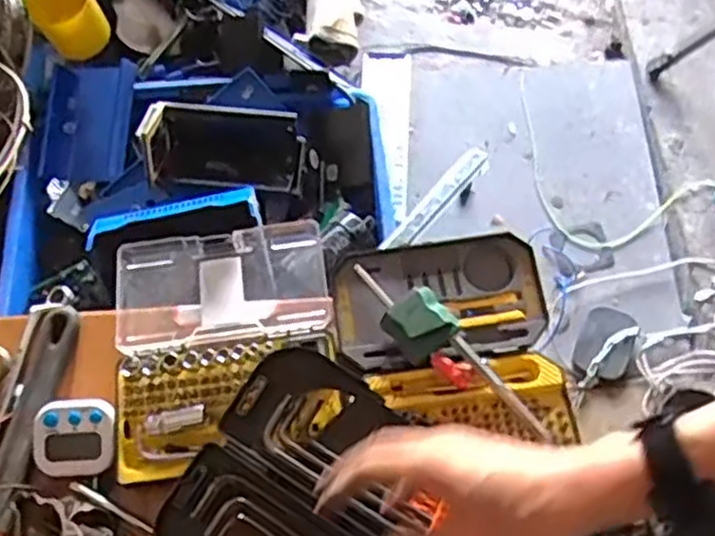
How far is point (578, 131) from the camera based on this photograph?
166.6 centimetres

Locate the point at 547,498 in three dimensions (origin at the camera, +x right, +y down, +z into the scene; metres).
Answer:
(0.102, 0.124, 0.410)

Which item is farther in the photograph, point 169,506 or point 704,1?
point 704,1

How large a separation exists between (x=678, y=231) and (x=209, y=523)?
1.246 meters

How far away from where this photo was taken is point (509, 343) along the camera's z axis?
0.662 meters

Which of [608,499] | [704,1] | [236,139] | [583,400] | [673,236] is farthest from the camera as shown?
[704,1]

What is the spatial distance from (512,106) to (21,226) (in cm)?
105.9

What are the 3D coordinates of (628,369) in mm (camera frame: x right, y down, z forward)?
(497, 186, 1397)

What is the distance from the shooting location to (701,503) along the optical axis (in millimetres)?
396

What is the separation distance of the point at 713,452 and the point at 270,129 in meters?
0.901

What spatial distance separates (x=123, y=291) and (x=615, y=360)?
0.986m

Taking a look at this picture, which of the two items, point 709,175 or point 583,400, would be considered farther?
point 709,175

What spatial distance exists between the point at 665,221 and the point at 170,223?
101.0cm

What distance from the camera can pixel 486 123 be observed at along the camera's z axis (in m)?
1.689

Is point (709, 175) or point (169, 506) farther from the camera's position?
point (709, 175)

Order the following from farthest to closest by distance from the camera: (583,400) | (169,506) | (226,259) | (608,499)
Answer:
1. (583,400)
2. (226,259)
3. (169,506)
4. (608,499)

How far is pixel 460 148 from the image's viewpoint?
167.4 cm

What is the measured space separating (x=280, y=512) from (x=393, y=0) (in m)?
1.629

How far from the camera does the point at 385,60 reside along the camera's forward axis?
70.67 inches

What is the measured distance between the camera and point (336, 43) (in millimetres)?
1383

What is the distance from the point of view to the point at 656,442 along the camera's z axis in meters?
0.400

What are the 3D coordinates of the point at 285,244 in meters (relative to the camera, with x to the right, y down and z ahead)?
(-0.069, -0.022, 0.727)

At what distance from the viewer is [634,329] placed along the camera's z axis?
4.654 ft
